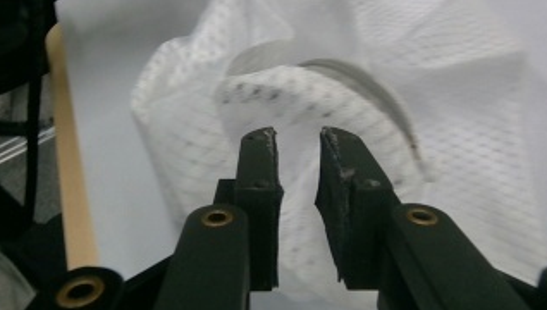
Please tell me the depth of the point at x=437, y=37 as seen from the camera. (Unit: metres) 0.243 metres
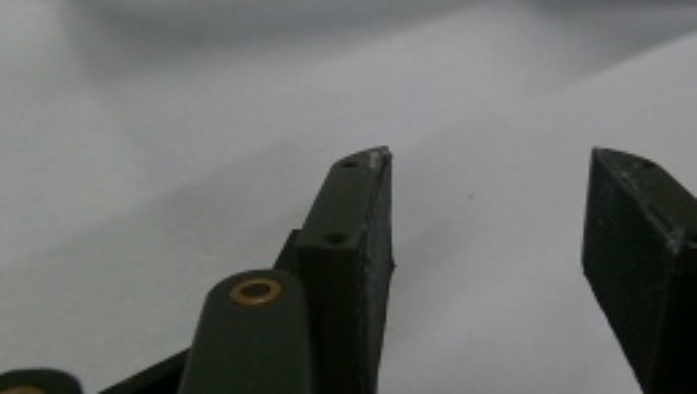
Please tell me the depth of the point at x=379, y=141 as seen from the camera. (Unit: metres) 0.151 metres
